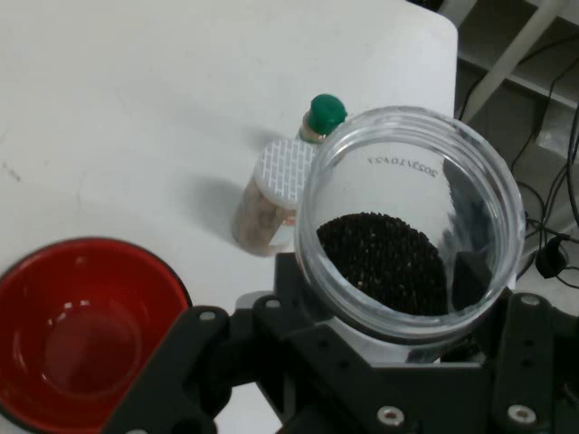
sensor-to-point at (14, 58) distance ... 22.9 inches
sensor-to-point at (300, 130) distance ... 22.1 inches
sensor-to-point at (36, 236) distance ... 19.6 inches
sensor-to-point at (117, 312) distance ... 18.7 inches
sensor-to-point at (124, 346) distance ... 18.4 inches
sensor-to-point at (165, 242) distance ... 20.9 inches
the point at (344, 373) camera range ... 4.1 inches
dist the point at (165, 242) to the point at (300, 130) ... 7.0 inches
